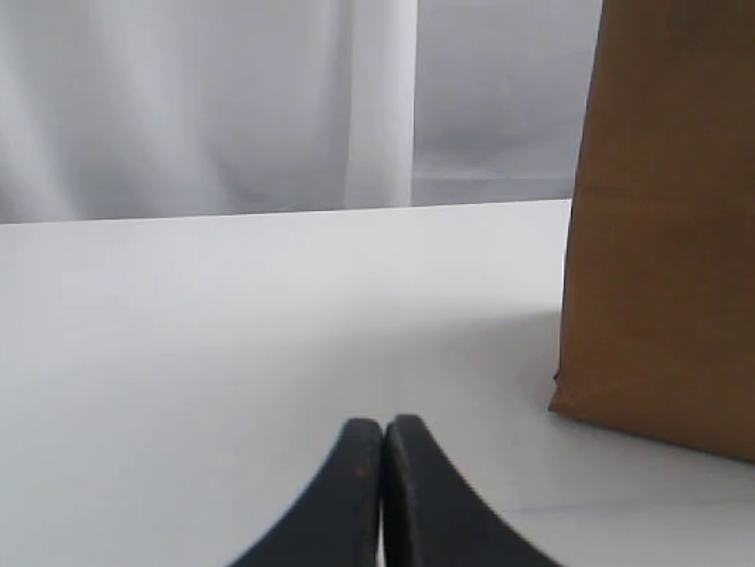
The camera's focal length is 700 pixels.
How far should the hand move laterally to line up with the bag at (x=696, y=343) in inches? Right: 5.9 in
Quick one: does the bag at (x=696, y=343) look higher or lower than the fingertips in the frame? Higher
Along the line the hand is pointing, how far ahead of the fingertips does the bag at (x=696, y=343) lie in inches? Approximately 8.1 in
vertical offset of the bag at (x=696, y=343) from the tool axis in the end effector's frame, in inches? Down: 2.4 in
